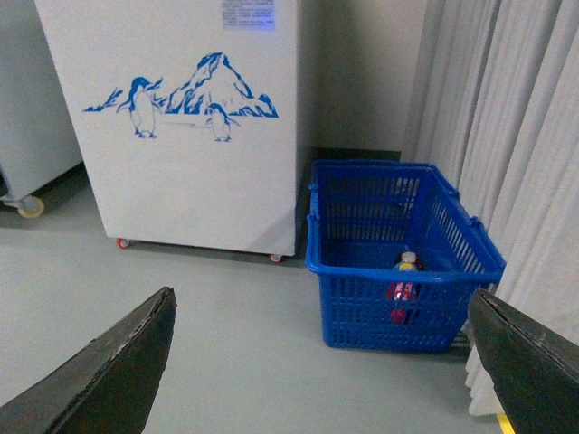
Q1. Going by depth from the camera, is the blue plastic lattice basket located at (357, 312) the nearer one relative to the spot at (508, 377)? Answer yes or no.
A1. No

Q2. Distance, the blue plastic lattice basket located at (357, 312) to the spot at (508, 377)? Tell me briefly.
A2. About 61.8 cm apart.

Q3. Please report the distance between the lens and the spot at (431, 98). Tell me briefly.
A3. Estimated at 92.6 cm.

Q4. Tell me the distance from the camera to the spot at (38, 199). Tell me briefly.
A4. The depth is 120.0 cm.

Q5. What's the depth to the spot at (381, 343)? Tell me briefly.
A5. It's roughly 72.9 cm from the lens.

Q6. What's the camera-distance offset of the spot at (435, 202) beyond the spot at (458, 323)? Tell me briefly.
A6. 19.4 cm behind.

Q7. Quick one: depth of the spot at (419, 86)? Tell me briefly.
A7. The camera is 107.4 cm from the spot at (419, 86).

